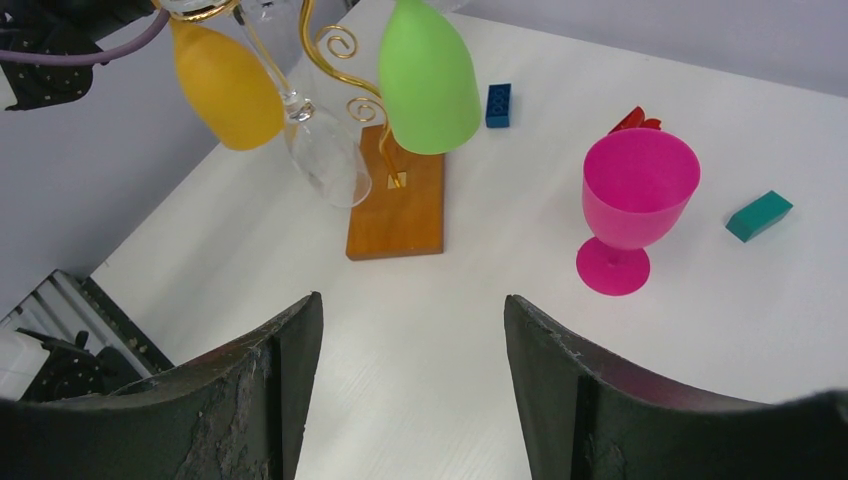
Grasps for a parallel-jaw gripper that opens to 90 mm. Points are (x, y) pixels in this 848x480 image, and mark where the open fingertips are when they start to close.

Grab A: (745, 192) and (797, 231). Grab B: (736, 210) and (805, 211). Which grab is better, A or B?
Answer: A

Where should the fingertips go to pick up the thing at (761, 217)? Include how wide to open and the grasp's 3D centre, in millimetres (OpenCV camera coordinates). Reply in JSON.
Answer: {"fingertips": [[737, 205], [776, 236]], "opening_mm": 47, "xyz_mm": [348, -24, 447]}

